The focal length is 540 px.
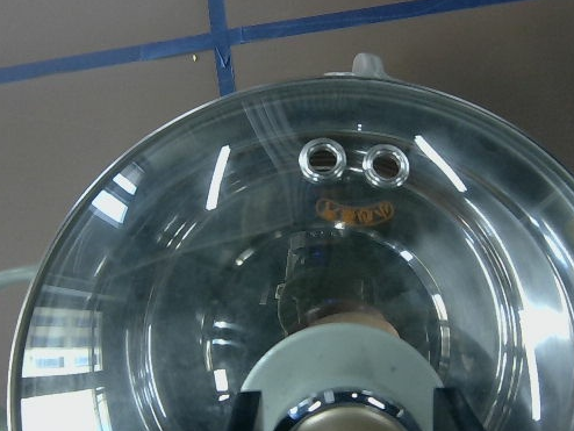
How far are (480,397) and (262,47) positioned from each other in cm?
23.1

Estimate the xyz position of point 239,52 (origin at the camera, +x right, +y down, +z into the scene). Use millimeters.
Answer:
(-29, -99, 330)

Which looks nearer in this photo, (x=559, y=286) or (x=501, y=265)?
(x=559, y=286)

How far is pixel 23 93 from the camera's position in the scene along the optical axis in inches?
13.32

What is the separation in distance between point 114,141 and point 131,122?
0.051 ft

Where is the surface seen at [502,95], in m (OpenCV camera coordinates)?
(0.131, -0.073, 0.322)

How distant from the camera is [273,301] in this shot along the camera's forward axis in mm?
282

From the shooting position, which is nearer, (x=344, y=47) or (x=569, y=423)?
(x=569, y=423)

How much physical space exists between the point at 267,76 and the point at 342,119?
5.79 inches

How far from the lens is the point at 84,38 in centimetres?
33.6

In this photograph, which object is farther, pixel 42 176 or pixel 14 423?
pixel 42 176

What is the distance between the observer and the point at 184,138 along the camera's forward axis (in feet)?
0.696

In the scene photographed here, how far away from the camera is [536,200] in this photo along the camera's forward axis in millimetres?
187

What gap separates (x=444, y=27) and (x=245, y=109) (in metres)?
0.182

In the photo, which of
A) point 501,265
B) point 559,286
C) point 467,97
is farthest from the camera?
point 467,97

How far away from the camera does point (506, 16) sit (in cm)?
32.1

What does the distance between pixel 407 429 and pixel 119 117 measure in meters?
0.263

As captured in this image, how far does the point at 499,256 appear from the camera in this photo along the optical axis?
9.69 inches

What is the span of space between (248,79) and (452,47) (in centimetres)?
12.6

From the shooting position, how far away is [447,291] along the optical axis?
0.267 metres

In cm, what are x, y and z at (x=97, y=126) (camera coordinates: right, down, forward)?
(-11.6, -5.5, 33.6)

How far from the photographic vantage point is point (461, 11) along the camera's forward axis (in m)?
0.322

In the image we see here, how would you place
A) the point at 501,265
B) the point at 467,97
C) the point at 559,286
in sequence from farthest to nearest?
the point at 467,97, the point at 501,265, the point at 559,286
